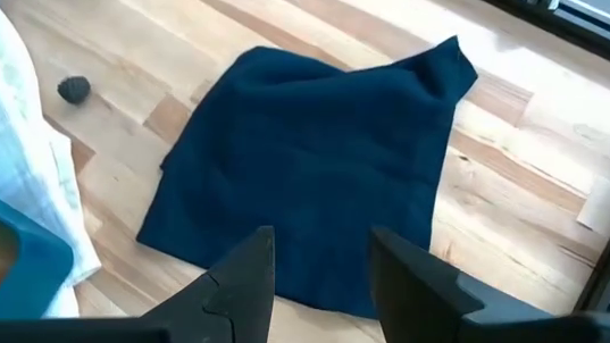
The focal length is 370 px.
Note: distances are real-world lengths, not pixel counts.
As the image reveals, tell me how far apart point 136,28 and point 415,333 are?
0.387m

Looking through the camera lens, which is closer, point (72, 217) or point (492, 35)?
point (72, 217)

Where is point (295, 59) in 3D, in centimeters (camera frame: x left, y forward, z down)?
(0.8, 32.0, -9.6)

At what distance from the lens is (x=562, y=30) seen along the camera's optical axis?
1.101 ft

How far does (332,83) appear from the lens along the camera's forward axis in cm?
29.8

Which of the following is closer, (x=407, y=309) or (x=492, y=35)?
(x=407, y=309)

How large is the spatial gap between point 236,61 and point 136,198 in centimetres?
15.0

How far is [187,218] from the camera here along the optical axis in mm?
305

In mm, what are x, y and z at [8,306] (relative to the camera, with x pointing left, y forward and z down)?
(193, 229, 88)

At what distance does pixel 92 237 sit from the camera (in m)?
0.309

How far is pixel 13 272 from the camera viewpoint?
0.221m

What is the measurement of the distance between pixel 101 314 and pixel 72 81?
209mm

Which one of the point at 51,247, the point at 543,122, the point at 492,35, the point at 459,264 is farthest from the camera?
the point at 492,35

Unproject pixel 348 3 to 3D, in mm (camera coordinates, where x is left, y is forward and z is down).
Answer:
(-41, 359, -161)

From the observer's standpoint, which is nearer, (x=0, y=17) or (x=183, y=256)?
(x=183, y=256)

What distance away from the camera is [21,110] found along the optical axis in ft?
1.036

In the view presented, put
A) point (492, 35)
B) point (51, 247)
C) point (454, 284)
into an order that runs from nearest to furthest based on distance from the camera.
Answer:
point (454, 284), point (51, 247), point (492, 35)

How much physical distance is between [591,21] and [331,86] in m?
0.237

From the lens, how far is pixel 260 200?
303mm

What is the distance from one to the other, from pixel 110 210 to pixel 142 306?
0.286ft

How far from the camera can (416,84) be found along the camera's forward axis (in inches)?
11.62

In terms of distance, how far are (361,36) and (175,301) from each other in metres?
0.331

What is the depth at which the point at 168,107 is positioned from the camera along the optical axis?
338 millimetres
